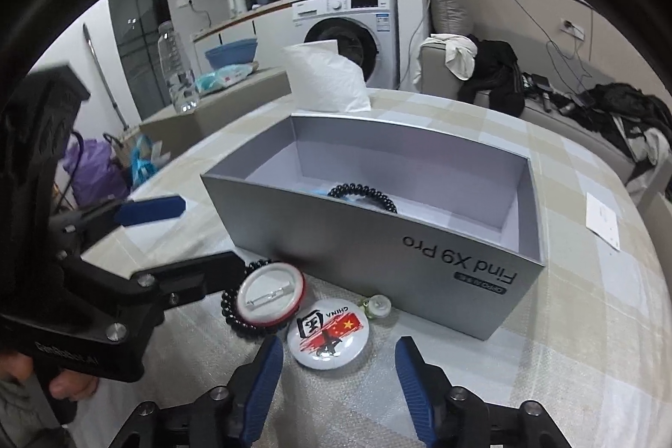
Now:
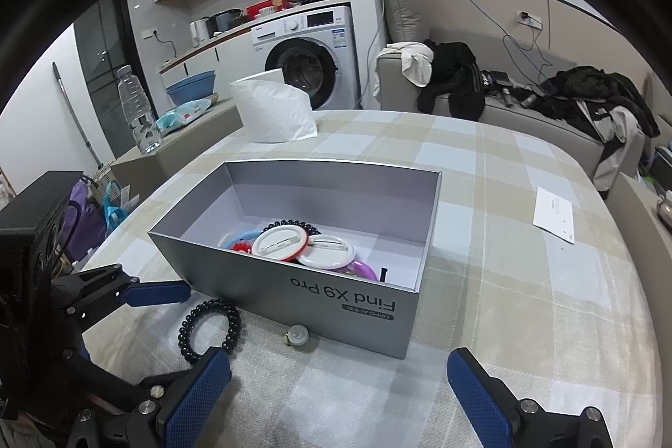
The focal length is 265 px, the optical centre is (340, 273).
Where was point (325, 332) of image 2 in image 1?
[407, 305]
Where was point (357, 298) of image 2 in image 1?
[478, 266]
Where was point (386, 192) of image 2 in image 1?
[471, 168]
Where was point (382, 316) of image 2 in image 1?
[494, 289]
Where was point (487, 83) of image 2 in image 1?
[527, 85]
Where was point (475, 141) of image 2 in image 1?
[527, 139]
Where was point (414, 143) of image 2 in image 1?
[471, 131]
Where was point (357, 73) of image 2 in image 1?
[398, 59]
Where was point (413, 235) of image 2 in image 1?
[488, 218]
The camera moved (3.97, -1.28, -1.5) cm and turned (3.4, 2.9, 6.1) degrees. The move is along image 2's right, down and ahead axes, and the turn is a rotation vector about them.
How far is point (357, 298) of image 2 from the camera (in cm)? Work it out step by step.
Same point in image 1: (478, 266)
Lens distortion: too large to triangulate
Depth ≈ 10.8 cm
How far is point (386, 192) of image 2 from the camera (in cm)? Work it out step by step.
Same point in image 1: (471, 168)
Lens distortion: too large to triangulate
Depth ≈ 17.1 cm
